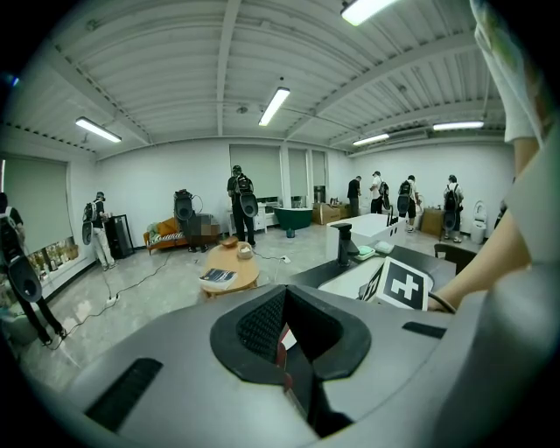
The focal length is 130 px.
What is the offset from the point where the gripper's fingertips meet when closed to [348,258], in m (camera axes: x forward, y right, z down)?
(0.422, 0.280, 0.104)

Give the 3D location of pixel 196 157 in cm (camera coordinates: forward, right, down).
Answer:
(276.9, -215.8, -162.3)

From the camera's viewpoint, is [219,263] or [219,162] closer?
[219,263]

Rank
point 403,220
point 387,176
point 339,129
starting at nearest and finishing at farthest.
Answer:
point 403,220 → point 339,129 → point 387,176

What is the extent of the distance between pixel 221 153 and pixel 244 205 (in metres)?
1.910

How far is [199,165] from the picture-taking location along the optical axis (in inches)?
111.51

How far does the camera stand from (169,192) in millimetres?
2605

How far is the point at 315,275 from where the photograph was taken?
0.490 m

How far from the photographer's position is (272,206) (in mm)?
3790

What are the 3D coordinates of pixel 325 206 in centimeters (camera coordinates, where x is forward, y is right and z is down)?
(385.4, 127.5, -47.3)

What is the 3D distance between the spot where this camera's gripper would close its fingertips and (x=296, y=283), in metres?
0.378

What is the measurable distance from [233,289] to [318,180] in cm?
438.3

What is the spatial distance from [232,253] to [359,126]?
413.7 centimetres

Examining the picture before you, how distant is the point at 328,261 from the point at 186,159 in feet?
12.617

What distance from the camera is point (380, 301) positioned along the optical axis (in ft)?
0.350

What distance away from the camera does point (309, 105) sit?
82.58 inches

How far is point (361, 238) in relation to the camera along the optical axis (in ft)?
4.548

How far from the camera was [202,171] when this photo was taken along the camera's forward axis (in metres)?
2.898

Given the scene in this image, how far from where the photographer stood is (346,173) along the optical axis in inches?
183.99

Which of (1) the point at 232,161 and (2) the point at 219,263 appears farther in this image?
(1) the point at 232,161

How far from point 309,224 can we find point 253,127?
9.969 feet

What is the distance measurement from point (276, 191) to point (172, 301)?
3541 millimetres

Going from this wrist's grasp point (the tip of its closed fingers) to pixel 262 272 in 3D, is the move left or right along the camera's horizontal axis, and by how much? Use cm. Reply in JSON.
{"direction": "left", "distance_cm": 28.0}

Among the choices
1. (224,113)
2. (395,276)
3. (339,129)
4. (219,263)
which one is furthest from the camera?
(339,129)

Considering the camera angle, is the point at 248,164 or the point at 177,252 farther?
the point at 248,164

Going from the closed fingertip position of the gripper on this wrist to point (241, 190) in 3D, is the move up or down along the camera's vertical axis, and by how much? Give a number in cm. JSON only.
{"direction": "up", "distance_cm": 62.2}

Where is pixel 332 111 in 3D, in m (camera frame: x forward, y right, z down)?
(2.237, 1.057, -2.385)
